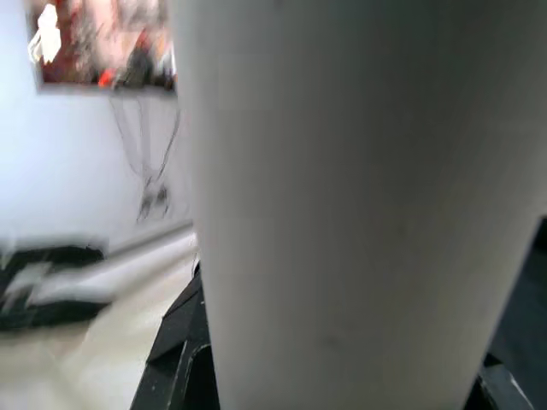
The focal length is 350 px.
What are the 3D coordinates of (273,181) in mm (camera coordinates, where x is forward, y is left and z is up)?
(47, 0, 3)

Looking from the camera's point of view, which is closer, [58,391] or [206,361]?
[206,361]

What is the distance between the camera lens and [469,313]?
0.054 m

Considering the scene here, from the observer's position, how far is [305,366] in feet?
0.186

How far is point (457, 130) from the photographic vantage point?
0.138 feet

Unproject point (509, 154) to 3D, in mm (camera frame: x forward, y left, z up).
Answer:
(45, -30, 6)

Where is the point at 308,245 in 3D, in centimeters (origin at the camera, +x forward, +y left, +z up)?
(4.9, -0.5, -0.6)

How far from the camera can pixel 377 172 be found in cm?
4.4

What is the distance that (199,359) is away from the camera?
64 millimetres

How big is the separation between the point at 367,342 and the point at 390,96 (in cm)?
3.6

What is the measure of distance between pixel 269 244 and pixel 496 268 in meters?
0.034

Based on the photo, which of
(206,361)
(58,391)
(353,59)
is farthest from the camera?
(58,391)

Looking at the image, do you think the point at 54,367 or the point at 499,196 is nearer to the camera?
the point at 499,196

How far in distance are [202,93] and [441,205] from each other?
3.6 centimetres

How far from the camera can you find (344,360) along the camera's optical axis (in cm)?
5.5

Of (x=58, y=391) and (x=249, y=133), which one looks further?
(x=58, y=391)

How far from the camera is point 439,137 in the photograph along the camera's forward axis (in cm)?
4.2

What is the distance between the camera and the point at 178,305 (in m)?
0.078

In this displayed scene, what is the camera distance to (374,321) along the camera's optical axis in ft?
0.169

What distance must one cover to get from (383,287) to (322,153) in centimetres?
2.1

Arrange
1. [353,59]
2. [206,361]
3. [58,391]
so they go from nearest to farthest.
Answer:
[353,59]
[206,361]
[58,391]
